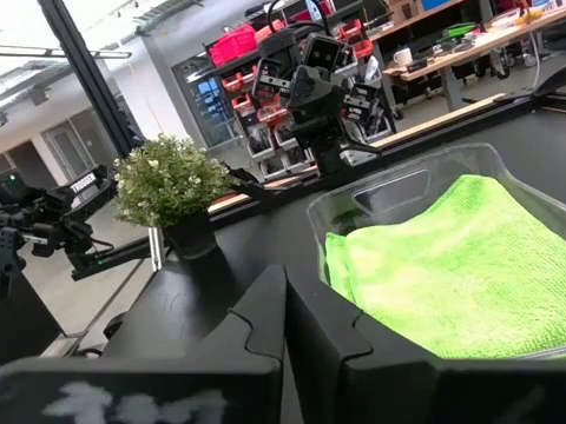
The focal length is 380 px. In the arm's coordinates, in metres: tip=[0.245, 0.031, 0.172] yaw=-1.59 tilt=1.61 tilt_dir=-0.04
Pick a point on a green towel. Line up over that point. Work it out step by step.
Green towel: at (464, 276)
Where the gripper would land: below the image
Offset right in the image ≈ 0.096 m
Offset up in the image ≈ 0.130 m
Image right, in the arm's axes = (cos(yaw), sin(yaw)) = (cos(-1.59), sin(-1.59)) = (-0.019, -1.000)
Image up, in the arm's axes = (-sin(yaw), cos(yaw)) = (1.000, -0.019)
Move = offset right · image right + offset up · image up = 0.096 · (-0.019, -1.000) + 0.130 · (1.000, -0.019) = (0.128, -0.098) m
Goal = tip + move = (0.245, 0.031) + (0.128, -0.098) = (0.373, -0.067) m
Length of the move = √(0.128² + (-0.098)²) = 0.161 m
Lined up before the move (within 0.02 m)? 0.161 ≥ 0.02, so no
